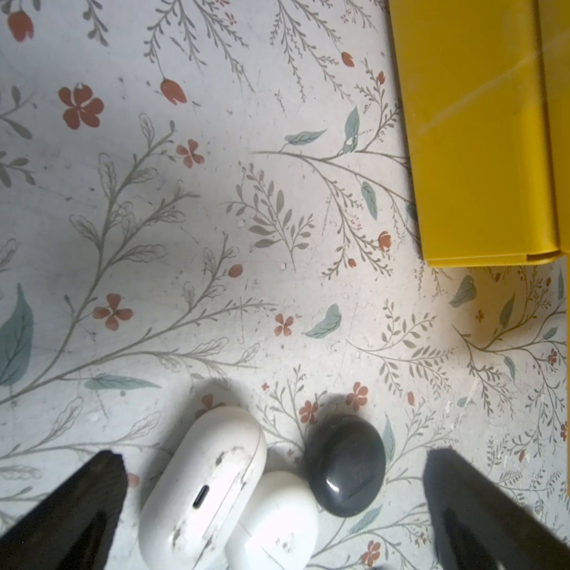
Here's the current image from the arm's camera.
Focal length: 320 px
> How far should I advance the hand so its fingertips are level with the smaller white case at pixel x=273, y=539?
0.020 m.
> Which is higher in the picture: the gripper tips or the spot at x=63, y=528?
The gripper tips.
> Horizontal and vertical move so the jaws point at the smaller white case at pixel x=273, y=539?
Right 0.001 m, down 0.077 m.
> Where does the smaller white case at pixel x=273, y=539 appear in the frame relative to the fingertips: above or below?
Below.
